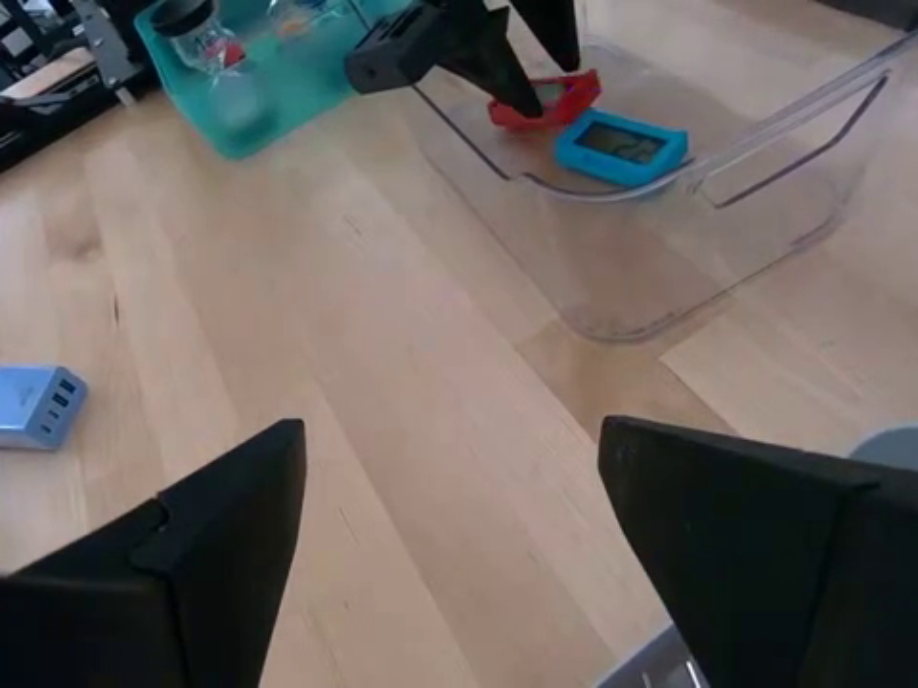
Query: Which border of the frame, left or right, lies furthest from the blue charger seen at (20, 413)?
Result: right
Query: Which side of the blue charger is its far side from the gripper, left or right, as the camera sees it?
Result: left
